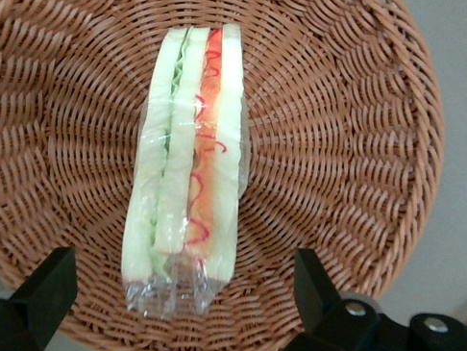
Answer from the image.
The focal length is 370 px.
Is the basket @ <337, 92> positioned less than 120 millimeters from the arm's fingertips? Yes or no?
No.

